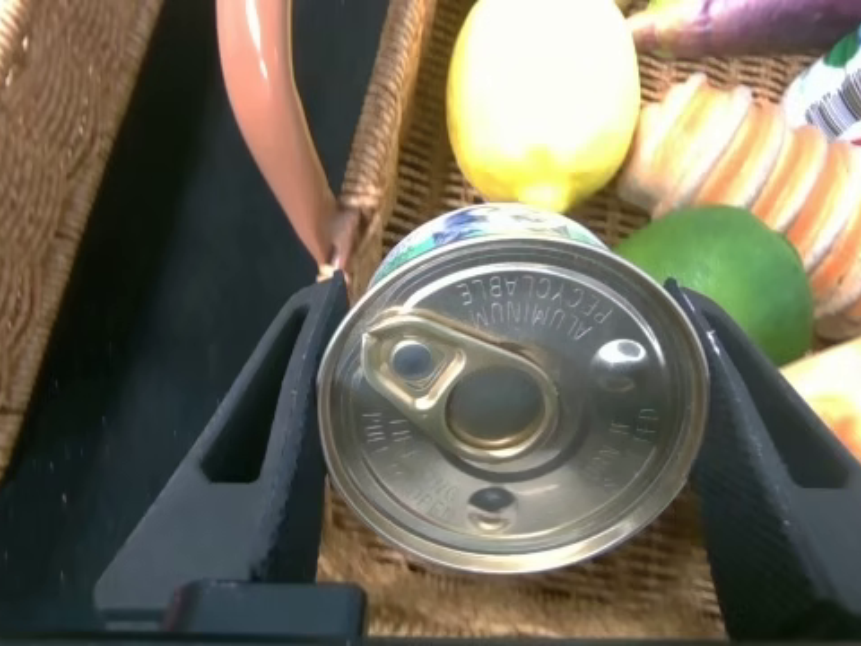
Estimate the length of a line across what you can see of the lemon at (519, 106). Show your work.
Physical size ~ 6.0 cm
Opposite edges: (447, 106), (639, 106)
Size in pixels = 639 - 447 = 192 px
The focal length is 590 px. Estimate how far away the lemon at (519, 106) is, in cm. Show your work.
Distance from the camera = focal length * physical size / size in pixels = 590 * 6.0 / 192 = 18.4 cm
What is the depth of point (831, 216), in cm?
19.4
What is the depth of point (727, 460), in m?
0.10
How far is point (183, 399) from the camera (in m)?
0.20
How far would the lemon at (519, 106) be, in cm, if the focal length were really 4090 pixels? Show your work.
Distance from the camera = focal length * physical size / size in pixels = 4090 * 6.0 / 192 = 127.8 cm
